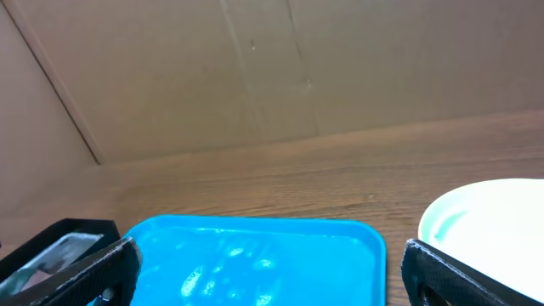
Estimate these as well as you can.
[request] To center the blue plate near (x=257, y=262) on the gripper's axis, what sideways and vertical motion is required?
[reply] Move the gripper 1.6 cm left and 19.7 cm down.
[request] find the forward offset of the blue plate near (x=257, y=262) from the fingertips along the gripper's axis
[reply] Something like 18.4 cm.
